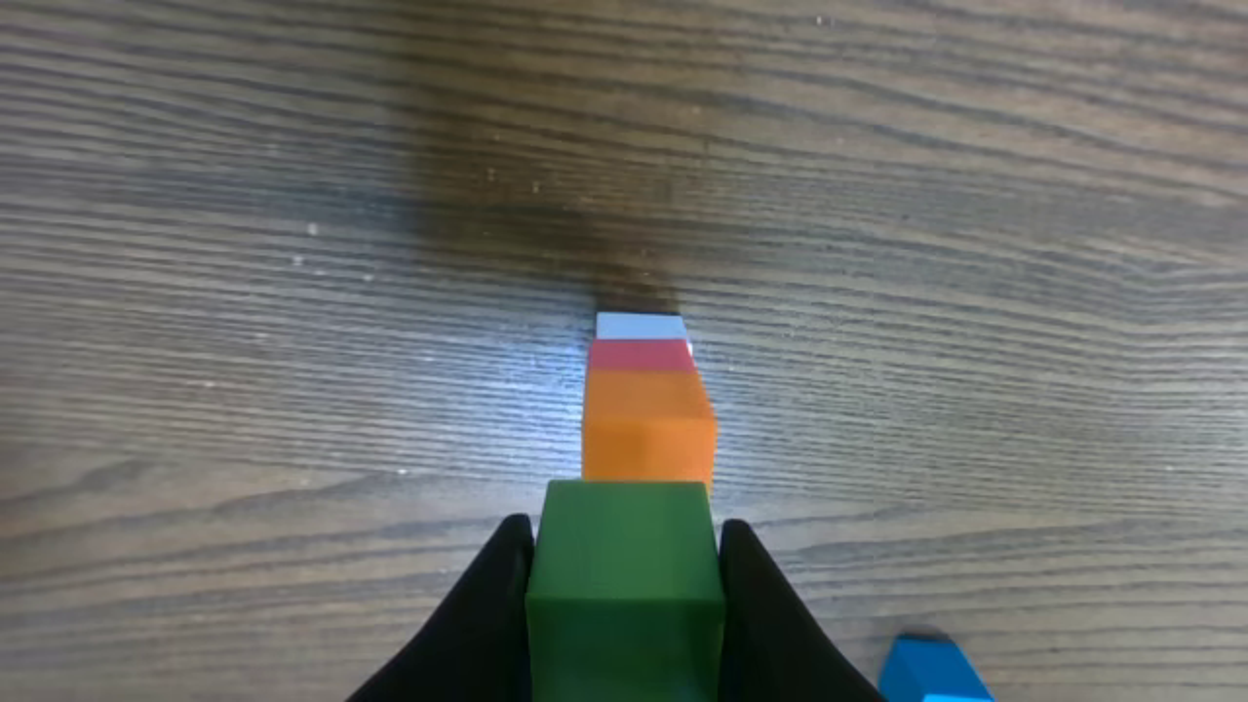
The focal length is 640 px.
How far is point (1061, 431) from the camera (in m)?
0.21
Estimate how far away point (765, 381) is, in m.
0.20
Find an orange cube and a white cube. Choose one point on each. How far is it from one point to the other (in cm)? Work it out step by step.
Orange cube: at (648, 429), depth ≈ 12.7 cm
White cube: at (640, 326), depth ≈ 18.2 cm
Difference across the image ≈ 2.3 cm
Depth difference = 18.2 - 12.7 = 5.5 cm
Total distance = sqrt(difference across the image^2 + depth difference^2) = sqrt(2.3^2 + 5.5^2) = 6.0 cm
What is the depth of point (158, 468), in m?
0.21
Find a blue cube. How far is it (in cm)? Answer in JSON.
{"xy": [933, 671], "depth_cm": 22.7}
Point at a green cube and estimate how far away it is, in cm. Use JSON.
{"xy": [624, 566], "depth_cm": 8.8}
